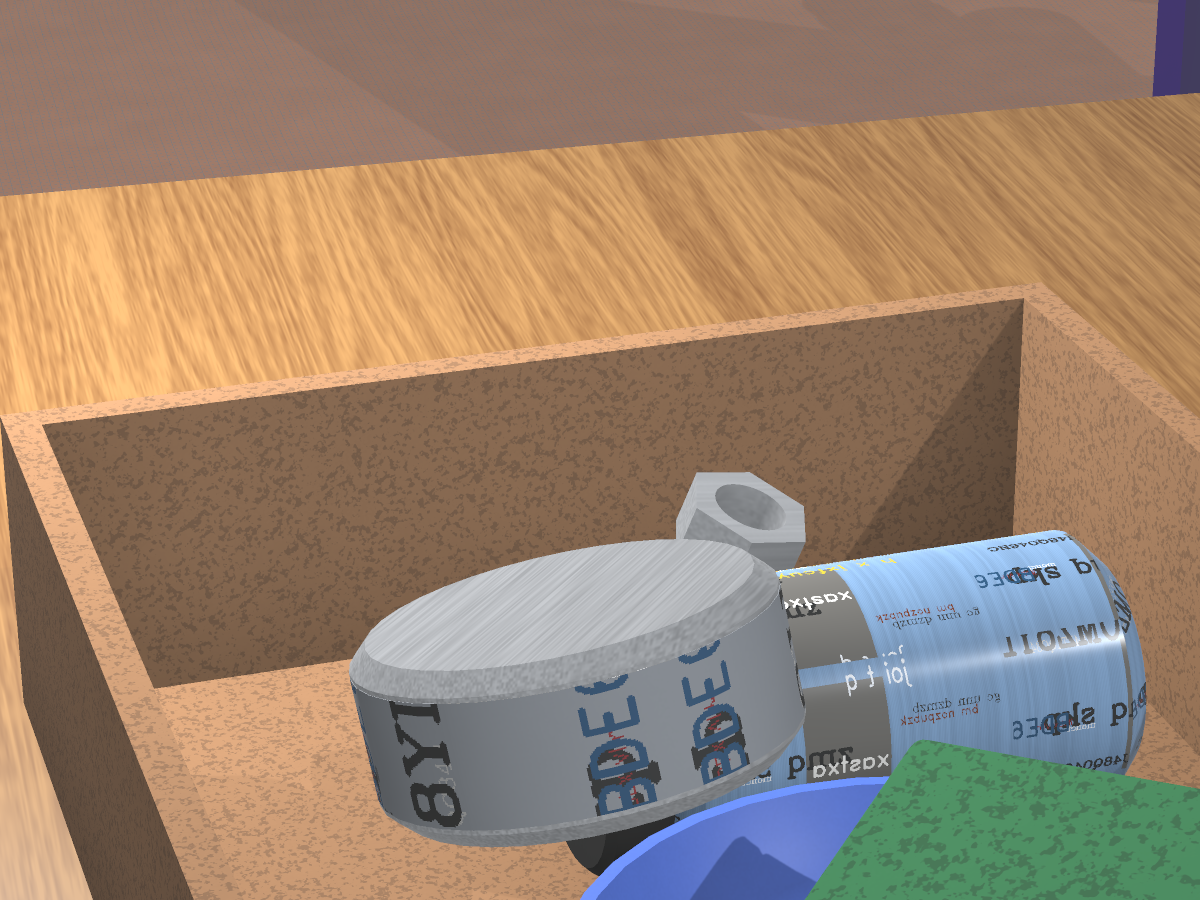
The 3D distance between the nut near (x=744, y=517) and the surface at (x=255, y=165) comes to 236.1 centimetres.
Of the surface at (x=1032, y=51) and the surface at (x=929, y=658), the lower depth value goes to the surface at (x=929, y=658).
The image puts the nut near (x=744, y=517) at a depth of 79.7 centimetres.
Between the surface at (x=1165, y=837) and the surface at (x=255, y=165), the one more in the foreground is the surface at (x=1165, y=837).
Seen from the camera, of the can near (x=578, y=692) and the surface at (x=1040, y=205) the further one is the surface at (x=1040, y=205).
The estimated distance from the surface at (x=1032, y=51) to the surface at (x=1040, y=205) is 228.3 centimetres.
